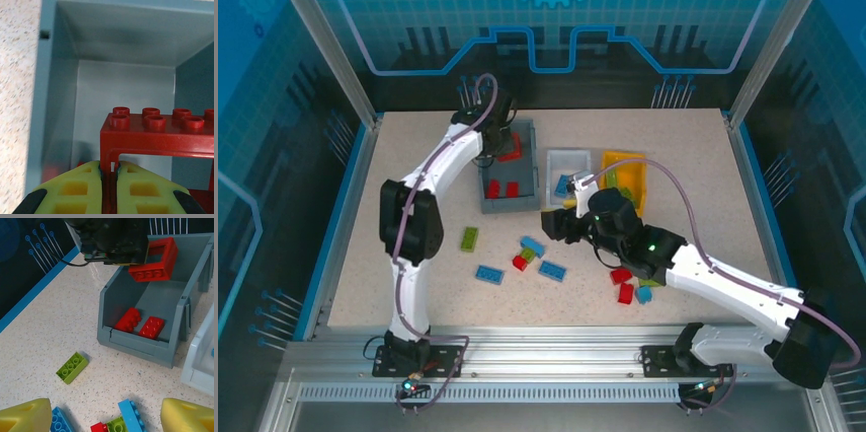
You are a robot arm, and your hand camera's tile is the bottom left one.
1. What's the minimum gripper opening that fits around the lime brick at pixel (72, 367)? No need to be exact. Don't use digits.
Four centimetres.
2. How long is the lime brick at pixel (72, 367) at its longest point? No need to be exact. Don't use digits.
Six centimetres.
